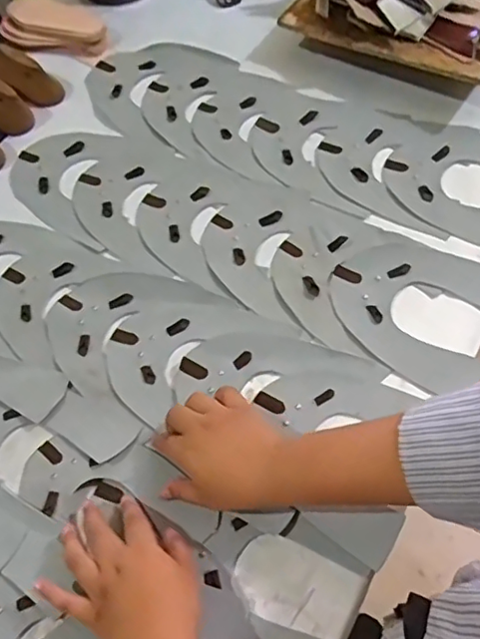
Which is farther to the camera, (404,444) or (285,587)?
(285,587)

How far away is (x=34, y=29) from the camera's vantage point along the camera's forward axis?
0.78 m

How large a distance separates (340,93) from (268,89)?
0.279 ft

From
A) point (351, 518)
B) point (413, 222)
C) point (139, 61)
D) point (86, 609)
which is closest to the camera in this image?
point (86, 609)

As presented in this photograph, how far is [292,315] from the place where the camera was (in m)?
0.56

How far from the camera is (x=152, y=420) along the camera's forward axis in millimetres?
515

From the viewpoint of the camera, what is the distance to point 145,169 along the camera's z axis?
0.67 meters

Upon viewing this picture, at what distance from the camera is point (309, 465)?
1.280ft

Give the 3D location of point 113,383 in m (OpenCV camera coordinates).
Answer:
(-0.117, 0.060, 0.537)

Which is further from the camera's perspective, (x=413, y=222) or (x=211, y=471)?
(x=413, y=222)

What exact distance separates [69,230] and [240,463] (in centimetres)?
34.5

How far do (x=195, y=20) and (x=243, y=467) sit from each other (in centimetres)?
63.0

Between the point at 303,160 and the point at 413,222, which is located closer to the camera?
the point at 413,222

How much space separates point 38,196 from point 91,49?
0.23 meters

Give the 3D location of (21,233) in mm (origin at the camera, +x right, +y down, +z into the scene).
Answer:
(-233, -90, 639)

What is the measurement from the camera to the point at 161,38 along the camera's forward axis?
2.598ft

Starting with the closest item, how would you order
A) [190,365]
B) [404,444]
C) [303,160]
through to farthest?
[404,444] → [190,365] → [303,160]

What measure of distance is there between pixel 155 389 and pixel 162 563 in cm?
17.1

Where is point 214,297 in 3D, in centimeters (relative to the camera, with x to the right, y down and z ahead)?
(-2.5, -2.1, 57.2)

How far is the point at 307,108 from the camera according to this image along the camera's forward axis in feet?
2.26

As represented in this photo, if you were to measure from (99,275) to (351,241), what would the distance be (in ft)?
0.85

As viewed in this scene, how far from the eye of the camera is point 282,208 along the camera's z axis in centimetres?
61.7

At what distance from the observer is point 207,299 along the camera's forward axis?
572 millimetres
